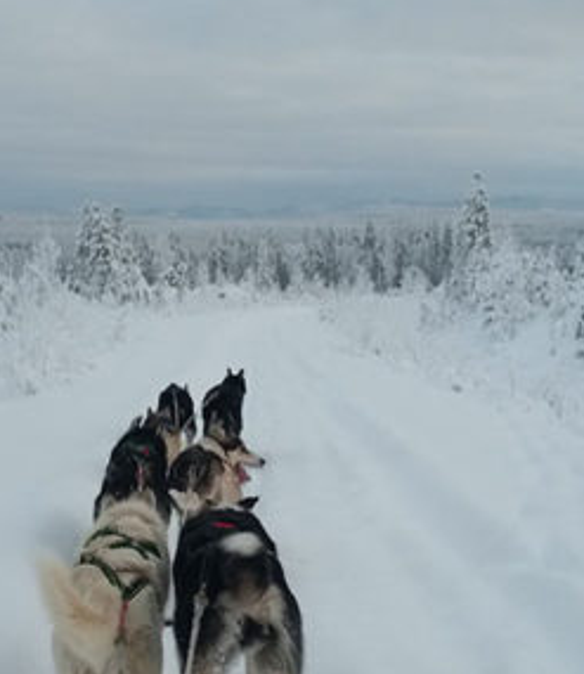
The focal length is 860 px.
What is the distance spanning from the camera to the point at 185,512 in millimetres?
5525

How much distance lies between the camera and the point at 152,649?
126 inches

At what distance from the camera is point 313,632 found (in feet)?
15.2

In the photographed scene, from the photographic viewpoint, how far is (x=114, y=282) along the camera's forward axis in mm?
59153

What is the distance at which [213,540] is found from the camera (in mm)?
3487

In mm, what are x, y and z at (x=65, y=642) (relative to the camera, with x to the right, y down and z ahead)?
(-801, 1072, 2869)

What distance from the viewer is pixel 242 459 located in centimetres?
664

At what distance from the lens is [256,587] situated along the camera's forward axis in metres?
3.20

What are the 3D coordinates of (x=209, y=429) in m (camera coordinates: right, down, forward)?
(-0.82, 0.93, 8.41)

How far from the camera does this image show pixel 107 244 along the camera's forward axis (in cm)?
6036

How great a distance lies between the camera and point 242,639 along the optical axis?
3190 millimetres

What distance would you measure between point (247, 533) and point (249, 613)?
40 centimetres

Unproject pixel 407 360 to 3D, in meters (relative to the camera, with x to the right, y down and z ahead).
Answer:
(2.98, 0.73, 22.88)
